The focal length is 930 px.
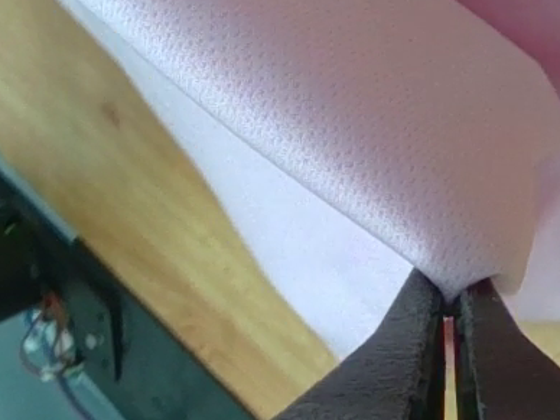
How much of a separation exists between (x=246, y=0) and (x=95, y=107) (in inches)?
14.04

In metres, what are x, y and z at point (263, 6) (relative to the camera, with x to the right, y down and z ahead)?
(-0.002, -0.032, 0.148)

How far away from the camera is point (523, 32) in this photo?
0.752 feet

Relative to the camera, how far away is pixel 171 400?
0.560m

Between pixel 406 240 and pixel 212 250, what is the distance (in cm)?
32.0

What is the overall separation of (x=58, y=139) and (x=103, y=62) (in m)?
0.097

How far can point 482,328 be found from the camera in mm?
107

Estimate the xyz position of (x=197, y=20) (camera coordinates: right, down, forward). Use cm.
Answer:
(-1.2, -3.0, 14.8)

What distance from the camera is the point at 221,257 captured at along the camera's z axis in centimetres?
44.7

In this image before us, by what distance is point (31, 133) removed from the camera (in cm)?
57.9

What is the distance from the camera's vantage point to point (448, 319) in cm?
11.9

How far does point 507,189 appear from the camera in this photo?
14.3cm

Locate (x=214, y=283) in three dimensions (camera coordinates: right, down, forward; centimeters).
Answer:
(-2.9, 3.5, 46.4)

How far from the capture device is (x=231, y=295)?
454mm

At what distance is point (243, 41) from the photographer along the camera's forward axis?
146mm
